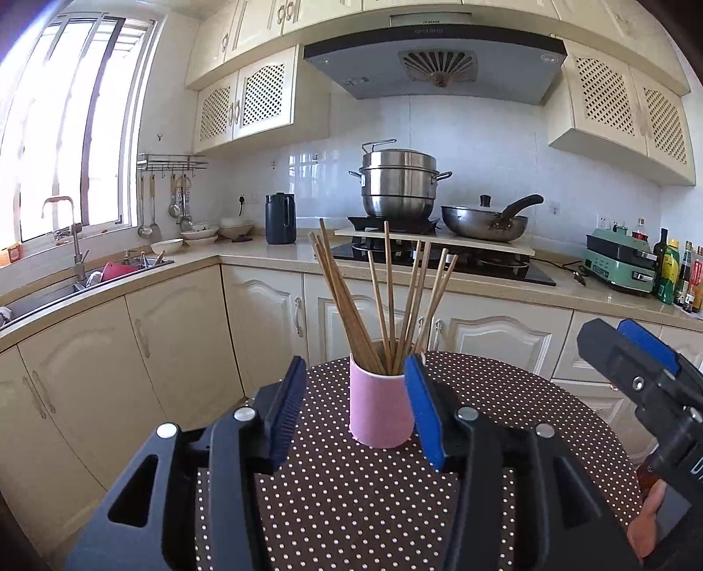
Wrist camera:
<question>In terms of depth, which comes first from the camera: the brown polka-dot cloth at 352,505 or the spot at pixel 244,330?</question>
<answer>the brown polka-dot cloth at 352,505</answer>
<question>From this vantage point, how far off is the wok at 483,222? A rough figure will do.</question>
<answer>approx. 0.74 metres</answer>
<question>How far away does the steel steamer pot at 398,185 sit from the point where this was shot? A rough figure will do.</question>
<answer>approx. 0.85 metres</answer>
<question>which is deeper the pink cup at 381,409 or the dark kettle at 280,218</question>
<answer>the dark kettle</answer>
